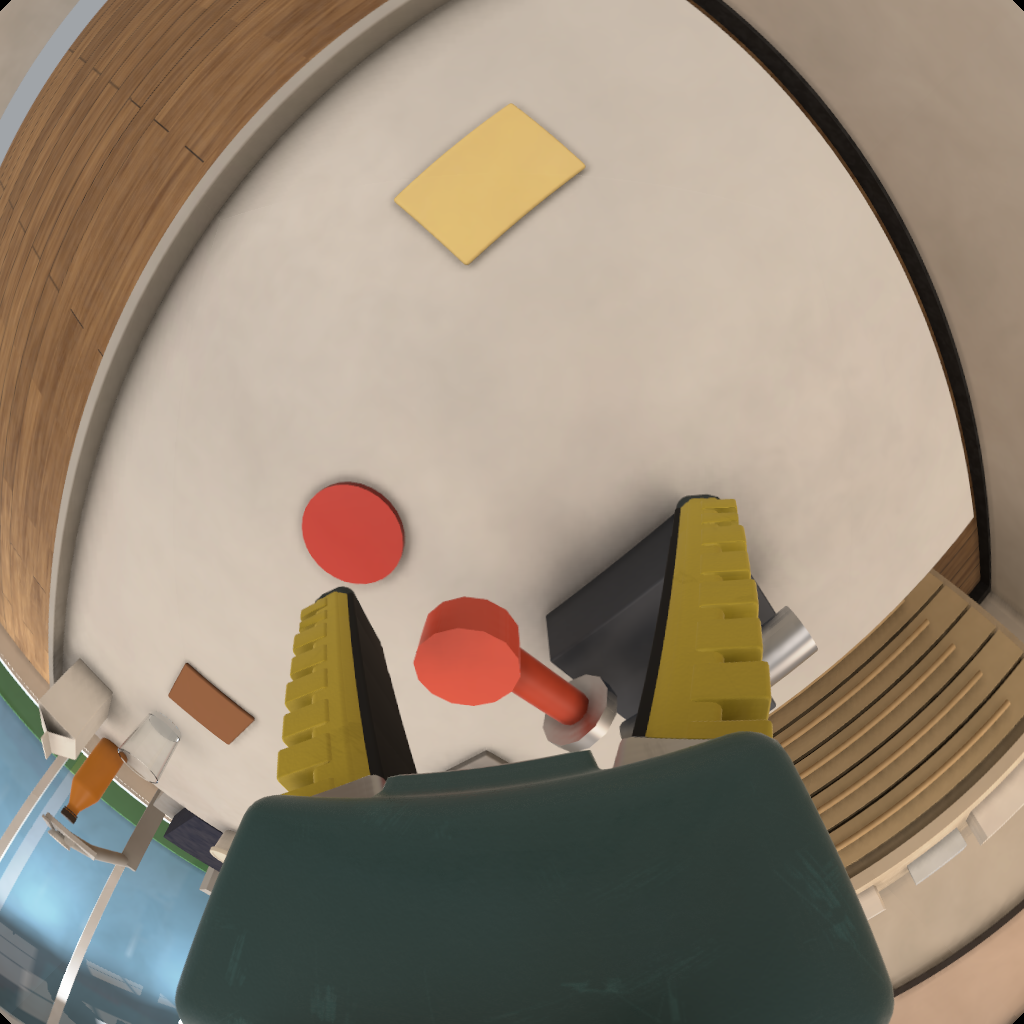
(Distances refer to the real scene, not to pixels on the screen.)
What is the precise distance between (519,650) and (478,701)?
0.029 m

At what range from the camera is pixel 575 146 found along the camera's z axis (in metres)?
0.177

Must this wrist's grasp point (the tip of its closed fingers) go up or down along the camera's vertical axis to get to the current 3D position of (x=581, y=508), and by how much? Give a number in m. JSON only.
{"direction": "up", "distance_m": 0.025}

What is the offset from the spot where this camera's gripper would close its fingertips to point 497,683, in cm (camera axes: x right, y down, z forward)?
(-0.8, 4.8, 3.1)

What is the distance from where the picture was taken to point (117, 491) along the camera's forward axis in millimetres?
255

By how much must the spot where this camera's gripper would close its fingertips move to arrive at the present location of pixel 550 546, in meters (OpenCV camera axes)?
(0.023, -0.001, 0.130)

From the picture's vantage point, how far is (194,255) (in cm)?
19.3

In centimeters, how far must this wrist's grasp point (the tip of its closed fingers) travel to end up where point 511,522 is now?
12.5

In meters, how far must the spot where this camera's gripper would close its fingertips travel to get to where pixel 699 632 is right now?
0.074

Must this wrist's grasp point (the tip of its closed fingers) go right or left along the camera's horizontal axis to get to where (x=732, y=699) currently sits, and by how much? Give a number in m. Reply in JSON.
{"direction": "right", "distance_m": 0.033}

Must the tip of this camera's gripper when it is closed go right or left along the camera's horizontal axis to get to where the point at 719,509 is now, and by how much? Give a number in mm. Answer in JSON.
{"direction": "right", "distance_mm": 57}

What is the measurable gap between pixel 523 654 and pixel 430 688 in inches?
1.80

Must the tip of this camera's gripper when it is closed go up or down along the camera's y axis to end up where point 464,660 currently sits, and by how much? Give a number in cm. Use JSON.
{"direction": "down", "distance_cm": 3.6}

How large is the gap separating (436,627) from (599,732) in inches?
3.96

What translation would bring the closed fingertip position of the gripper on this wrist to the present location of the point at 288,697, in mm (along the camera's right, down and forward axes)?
(-54, 21, -52)

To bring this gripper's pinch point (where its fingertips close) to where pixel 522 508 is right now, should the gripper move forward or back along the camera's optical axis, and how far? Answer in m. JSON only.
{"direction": "forward", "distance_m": 0.120}

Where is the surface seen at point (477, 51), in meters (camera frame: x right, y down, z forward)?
(-0.020, -0.271, 0.149)

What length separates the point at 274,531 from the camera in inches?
10.49

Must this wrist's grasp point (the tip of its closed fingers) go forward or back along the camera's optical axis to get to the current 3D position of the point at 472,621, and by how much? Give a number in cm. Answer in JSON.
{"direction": "forward", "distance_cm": 2.5}

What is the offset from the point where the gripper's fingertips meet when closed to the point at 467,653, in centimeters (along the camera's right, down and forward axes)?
(-1.9, 3.3, 2.4)
